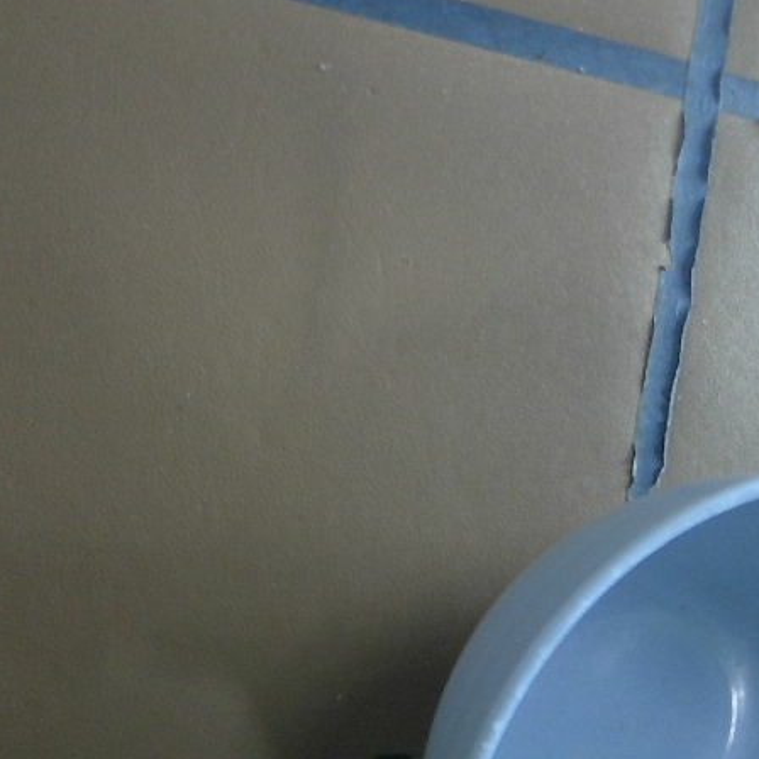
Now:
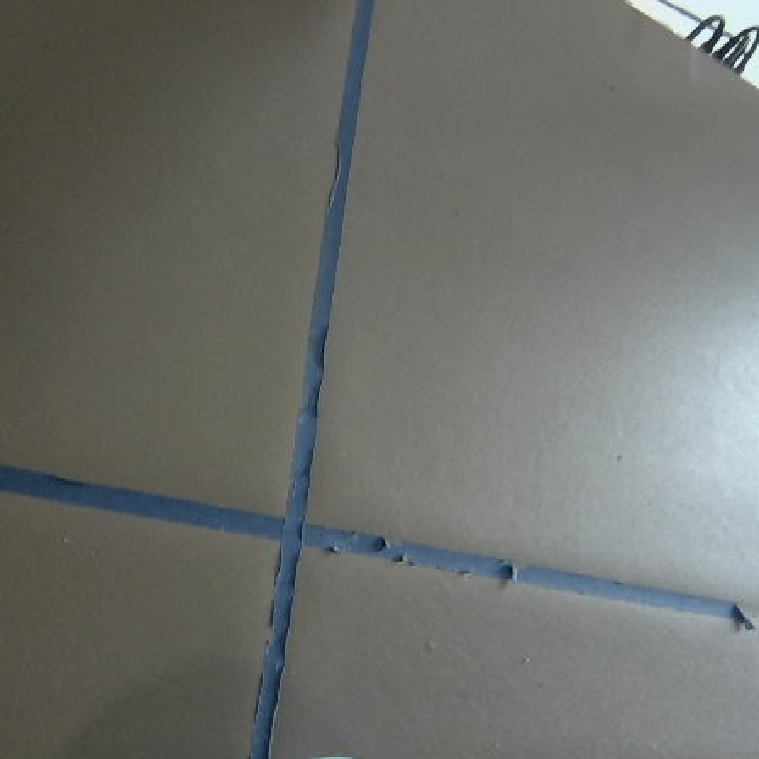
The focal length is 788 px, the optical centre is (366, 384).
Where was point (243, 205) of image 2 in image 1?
out of view
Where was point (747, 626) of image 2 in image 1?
out of view
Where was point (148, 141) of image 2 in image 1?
out of view
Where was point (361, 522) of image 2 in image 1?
out of view
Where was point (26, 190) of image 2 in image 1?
out of view
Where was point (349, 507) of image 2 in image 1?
out of view
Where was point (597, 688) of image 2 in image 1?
out of view
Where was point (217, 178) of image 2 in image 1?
out of view
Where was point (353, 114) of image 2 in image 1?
out of view
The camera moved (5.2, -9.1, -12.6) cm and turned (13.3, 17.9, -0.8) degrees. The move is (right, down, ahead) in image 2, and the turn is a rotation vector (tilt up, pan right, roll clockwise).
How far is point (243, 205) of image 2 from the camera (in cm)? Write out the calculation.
In image 1: out of view, so can't triangulate
Depth ≈ 37.6 cm
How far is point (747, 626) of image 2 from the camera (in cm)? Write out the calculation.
In image 1: out of view, so can't triangulate
Depth ≈ 49.0 cm
